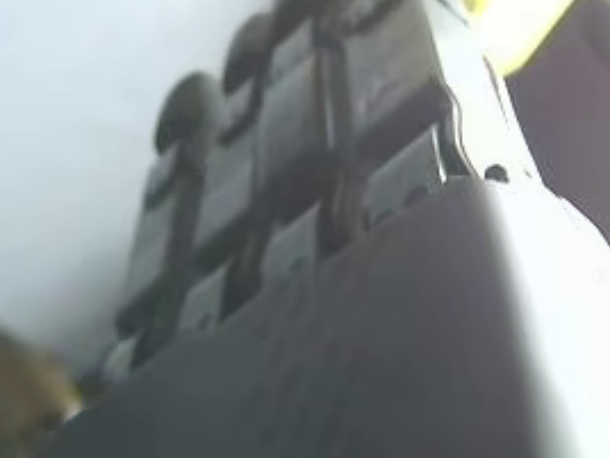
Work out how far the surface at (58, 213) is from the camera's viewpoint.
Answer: Looks like 0.527 m.
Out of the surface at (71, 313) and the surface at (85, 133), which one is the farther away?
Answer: The surface at (71, 313), I'd say.
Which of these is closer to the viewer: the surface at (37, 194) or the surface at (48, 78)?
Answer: The surface at (48, 78) is nearer.
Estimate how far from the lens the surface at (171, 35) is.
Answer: That's 0.436 m.
